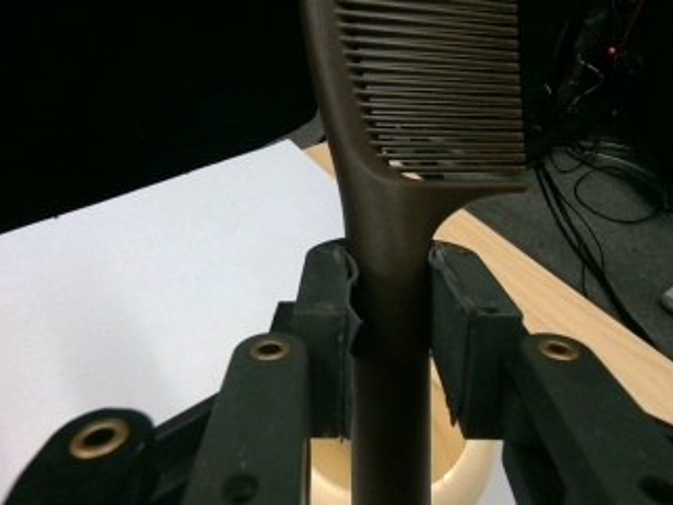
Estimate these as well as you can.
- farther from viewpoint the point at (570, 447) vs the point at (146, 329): The point at (146, 329).
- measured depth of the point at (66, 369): 31.5 cm.
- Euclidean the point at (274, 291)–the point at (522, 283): 21.6 cm.
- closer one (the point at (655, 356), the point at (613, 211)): The point at (655, 356).
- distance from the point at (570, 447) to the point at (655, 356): 37.2 cm.
